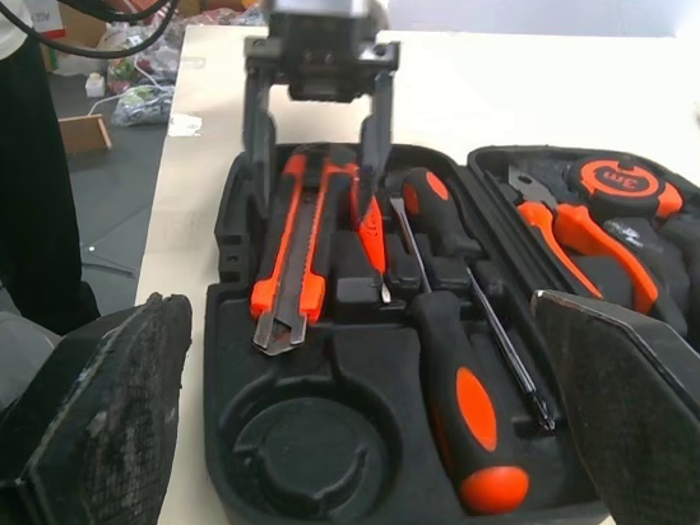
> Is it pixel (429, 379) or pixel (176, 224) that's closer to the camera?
pixel (429, 379)
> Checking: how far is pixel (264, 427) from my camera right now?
17.6 centimeters
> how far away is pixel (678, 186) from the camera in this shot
31.7 centimeters
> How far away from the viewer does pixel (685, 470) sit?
6.1 centimeters
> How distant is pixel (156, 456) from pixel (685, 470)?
7.1 centimeters
